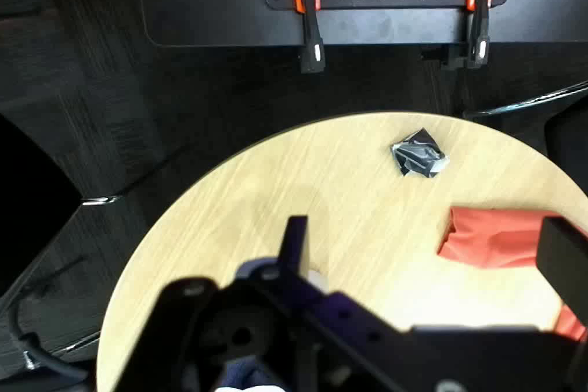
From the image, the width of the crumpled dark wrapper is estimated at 6.5 cm.
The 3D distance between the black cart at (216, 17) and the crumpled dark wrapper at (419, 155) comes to 32.9 cm.
